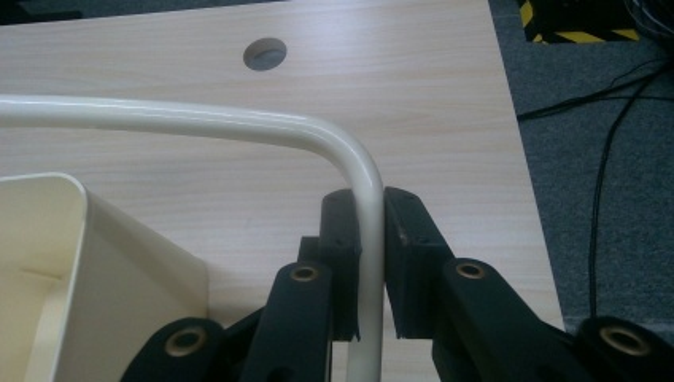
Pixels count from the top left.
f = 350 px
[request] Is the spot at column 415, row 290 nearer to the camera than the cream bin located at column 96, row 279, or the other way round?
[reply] the spot at column 415, row 290
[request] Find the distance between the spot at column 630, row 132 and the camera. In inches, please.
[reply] about 38.4 inches
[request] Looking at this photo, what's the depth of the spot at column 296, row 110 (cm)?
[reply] about 35.1 centimetres
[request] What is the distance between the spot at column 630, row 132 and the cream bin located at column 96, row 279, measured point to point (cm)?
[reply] about 126.7 centimetres
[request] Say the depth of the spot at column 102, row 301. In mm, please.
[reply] about 164 millimetres
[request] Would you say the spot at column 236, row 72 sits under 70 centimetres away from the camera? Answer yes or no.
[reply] yes
